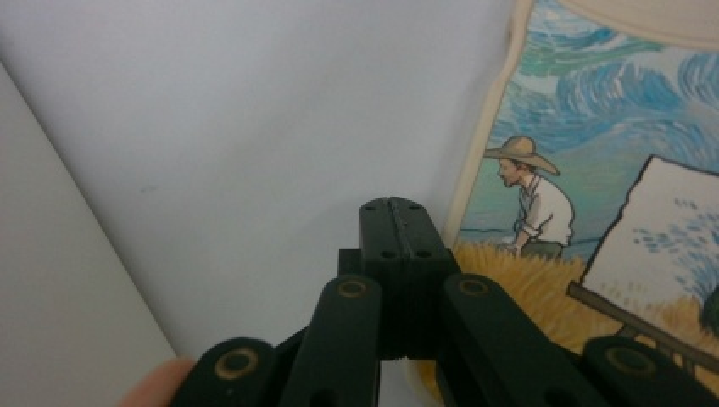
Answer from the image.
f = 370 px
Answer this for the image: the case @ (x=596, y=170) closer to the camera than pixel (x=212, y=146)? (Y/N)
Y
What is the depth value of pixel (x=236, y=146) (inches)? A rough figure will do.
5in
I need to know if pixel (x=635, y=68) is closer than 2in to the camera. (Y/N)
N
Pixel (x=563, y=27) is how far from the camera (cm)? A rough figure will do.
11cm
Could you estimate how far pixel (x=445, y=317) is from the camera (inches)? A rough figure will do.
3in
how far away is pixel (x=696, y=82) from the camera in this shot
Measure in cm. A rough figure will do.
10cm
